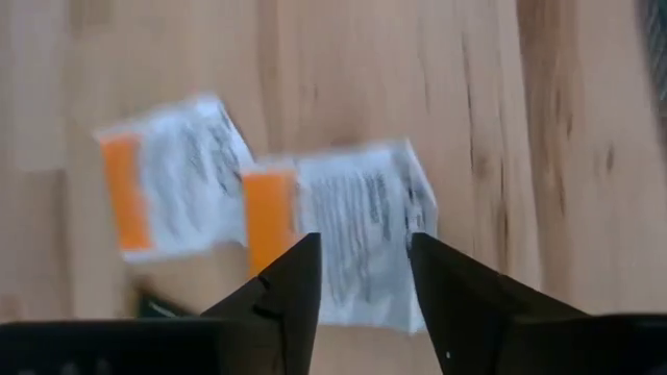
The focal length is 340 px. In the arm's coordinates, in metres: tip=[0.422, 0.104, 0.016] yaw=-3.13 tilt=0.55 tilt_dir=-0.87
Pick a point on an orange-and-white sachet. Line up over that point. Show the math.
Orange-and-white sachet: pixel (344, 225)
Going straight down, the gripper lands at: (381, 241)
Gap right in the picture ≈ -0.014 m
Gap up in the picture ≈ 0.005 m
Picture right, in the arm's axes = (cos(yaw), sin(yaw)) = (cos(-3.13), sin(-3.13)) = (-1.000, -0.012)
Picture up, in the arm's axes = (-sin(yaw), cos(yaw)) = (0.012, -1.000)
Move = gap right × picture right + gap up × picture up = -0.014 × (-1.000, -0.012) + 0.005 × (0.012, -1.000) = (0.014, -0.005) m
Goal = tip + move = (0.422, 0.104) + (0.014, -0.005) = (0.436, 0.099) m
Distance to move = √(0.014² + (-0.005)²) = 0.015 m
Lined up before the move (within 0.02 m)? 0.015 < 0.02, so yes
